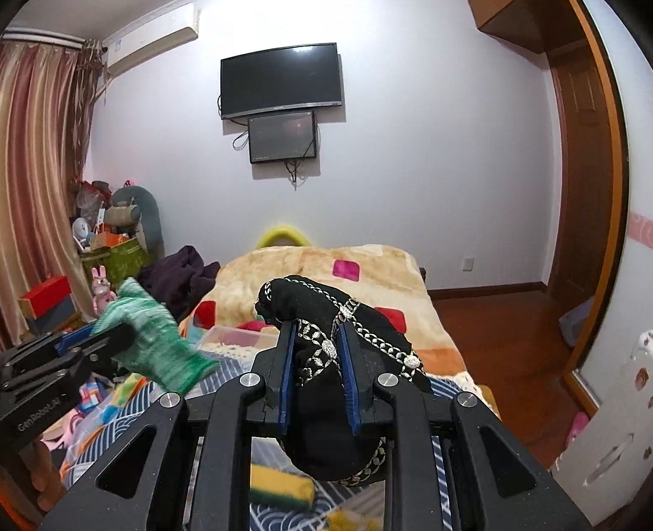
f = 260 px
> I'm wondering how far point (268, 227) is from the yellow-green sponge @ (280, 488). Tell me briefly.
They're about 153.7 cm apart.
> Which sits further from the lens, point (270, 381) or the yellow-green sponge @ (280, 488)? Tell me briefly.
Probably the yellow-green sponge @ (280, 488).
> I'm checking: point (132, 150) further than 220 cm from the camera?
no
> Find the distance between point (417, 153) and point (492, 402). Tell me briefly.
Best guess: 146.7 cm.
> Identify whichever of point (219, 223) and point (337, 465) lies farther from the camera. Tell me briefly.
Farther: point (219, 223)
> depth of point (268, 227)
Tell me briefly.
About 160.0 cm from the camera.
